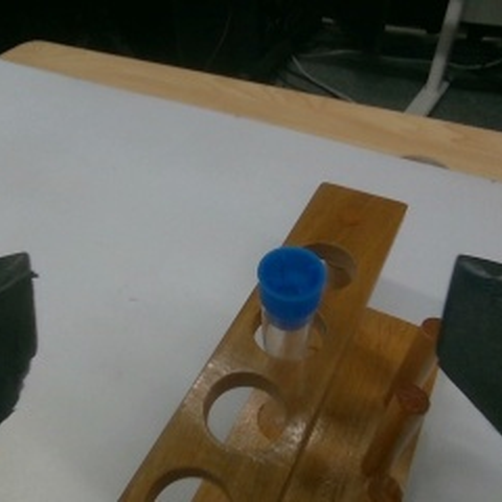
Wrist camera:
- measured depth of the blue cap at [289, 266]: 11 cm
